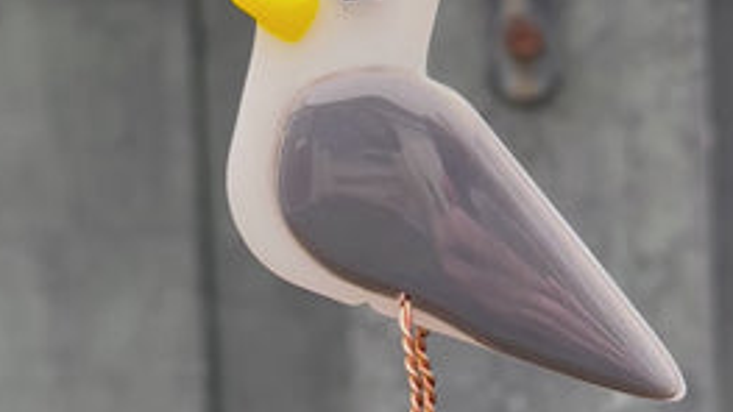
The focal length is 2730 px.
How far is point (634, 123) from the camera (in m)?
0.55
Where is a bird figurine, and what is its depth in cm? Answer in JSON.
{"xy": [408, 160], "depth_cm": 40.2}
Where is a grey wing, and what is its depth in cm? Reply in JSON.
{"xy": [455, 229], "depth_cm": 40.0}
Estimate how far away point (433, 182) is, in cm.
40.1
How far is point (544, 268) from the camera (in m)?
0.40
